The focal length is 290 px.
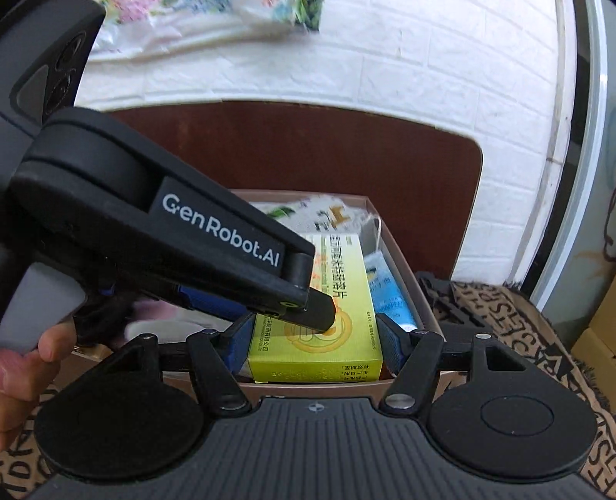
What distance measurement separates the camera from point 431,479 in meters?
0.034

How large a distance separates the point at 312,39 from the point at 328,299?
347 mm

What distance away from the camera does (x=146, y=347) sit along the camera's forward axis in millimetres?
76

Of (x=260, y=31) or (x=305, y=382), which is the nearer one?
(x=305, y=382)

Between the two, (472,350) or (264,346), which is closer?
(472,350)

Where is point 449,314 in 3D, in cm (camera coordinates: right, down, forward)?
(17.3, 8.4, 33.7)

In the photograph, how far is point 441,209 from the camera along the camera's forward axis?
1.260 ft

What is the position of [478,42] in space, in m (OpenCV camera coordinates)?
(0.255, -0.326, 0.309)

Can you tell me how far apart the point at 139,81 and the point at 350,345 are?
421 mm

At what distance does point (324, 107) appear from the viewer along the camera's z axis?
0.317m

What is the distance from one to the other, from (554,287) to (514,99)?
1.558 feet

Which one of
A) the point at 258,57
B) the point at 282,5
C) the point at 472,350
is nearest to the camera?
the point at 472,350

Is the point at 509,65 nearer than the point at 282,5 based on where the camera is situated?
No

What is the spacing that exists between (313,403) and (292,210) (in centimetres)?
21.9

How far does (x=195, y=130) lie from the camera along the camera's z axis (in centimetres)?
31.5

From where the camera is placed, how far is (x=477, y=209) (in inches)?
17.43

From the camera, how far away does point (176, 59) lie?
29.1 centimetres

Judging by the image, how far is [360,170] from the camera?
354mm

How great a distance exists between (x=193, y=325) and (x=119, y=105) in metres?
0.353

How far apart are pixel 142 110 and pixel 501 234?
630 millimetres

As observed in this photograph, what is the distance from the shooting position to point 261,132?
325 mm

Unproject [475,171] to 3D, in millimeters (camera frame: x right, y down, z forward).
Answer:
(231, -114, 362)

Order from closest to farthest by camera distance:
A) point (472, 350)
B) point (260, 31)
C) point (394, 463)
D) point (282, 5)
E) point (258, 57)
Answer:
point (394, 463) → point (472, 350) → point (282, 5) → point (260, 31) → point (258, 57)
